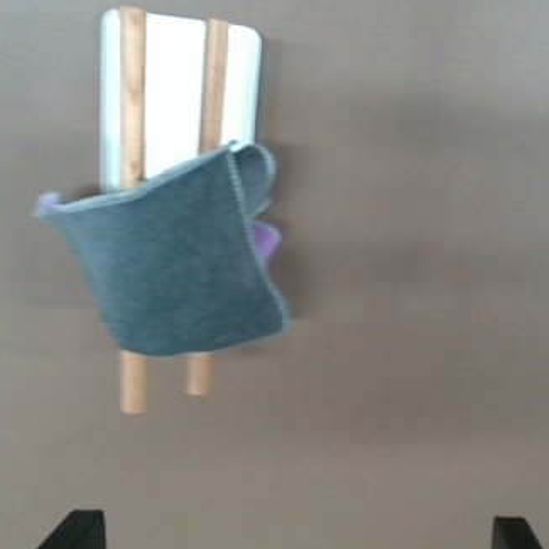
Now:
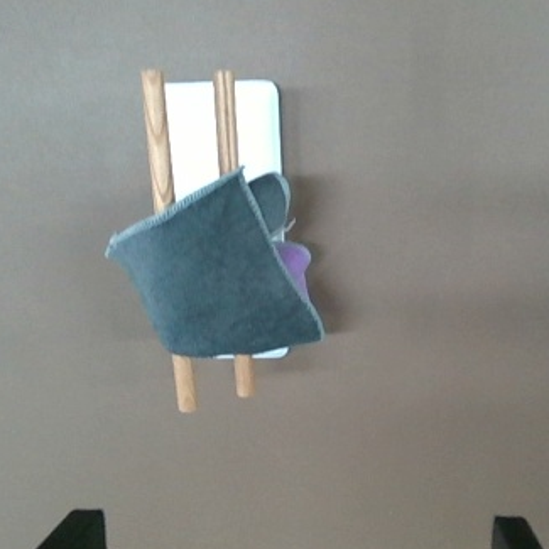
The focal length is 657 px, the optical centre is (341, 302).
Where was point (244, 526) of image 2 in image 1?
[163, 510]
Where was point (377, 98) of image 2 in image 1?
[371, 67]
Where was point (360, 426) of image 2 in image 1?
[302, 415]
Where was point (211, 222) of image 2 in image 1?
[189, 203]
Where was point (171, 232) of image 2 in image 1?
[141, 212]
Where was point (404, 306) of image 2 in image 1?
[366, 296]
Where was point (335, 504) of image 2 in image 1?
[265, 491]
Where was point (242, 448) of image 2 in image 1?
[170, 431]
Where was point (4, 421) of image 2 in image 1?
out of view
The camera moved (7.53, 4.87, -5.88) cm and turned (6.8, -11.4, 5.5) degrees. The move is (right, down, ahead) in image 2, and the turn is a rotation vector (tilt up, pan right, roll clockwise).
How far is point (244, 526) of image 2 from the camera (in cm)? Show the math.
Match in image 1: (163, 510)
Lens distortion: small
With the camera's turn undone = (163, 510) rotated by (-6.8, 11.4, -5.5) degrees = (317, 602)
Parallax in y = 602 - 526 = 76 px
Pixels from centre = 602 - 302 = 300 px
Depth = (focal length × move down - pixels from centre × move ahead) / parallax = (657 × 4.87 - 300 × (-5.88)) / 76 = (3199.59 - (-1764)) / 76 = 4963.59 / 76 = 65.3 cm
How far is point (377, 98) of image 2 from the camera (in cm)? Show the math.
Match in image 1: (371, 67)
Lens distortion: small
With the camera's turn undone = (371, 67) rotated by (-6.8, 11.4, -5.5) degrees = (482, 139)
Parallax in x = 482 - 377 = 105 px
Pixels from centre = 482 - 341 = 141 px
Depth = (focal length × move right - pixels from centre × move ahead) / parallax = (657 × 7.53 - 141 × (-5.88)) / 105 = (4947.21 - (-829.08)) / 105 = 5776.29 / 105 = 55.0 cm
